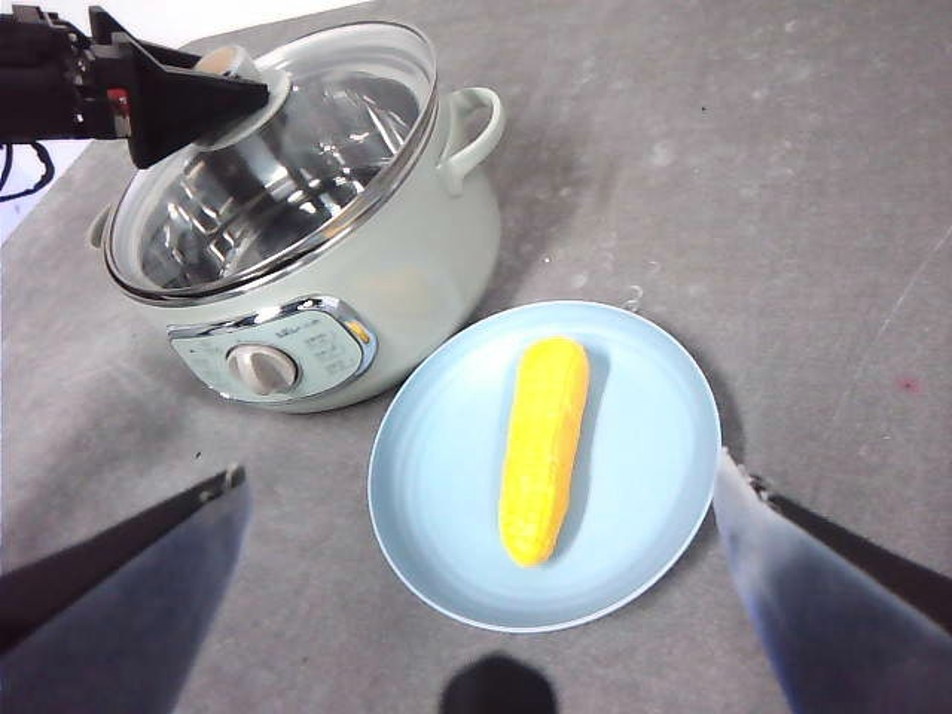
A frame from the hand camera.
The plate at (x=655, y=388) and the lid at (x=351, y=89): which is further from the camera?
Farther: the lid
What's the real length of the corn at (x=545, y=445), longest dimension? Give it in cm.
I'd say 12.9cm.
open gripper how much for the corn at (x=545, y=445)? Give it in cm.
I'd estimate 3.9cm.
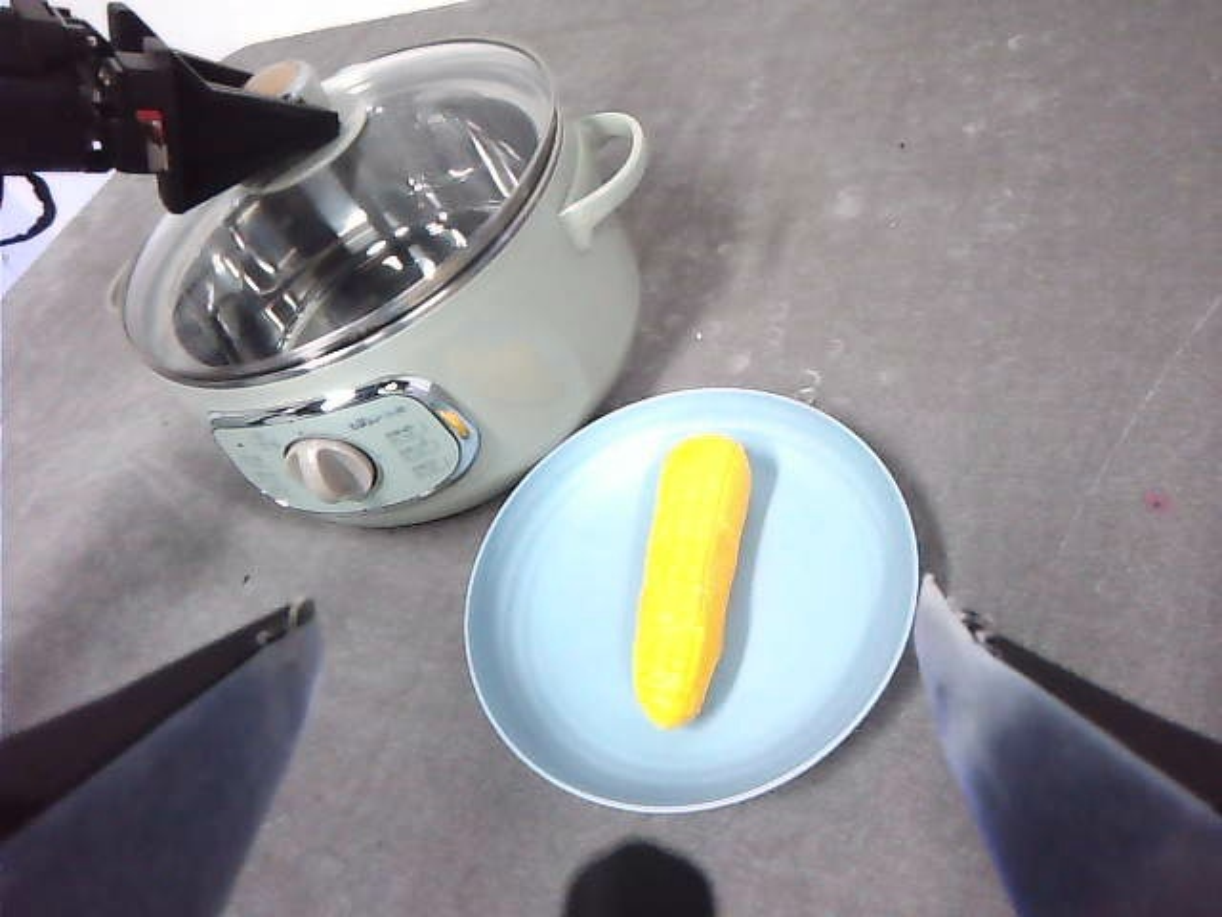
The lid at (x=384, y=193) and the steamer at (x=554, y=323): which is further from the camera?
Farther: the lid
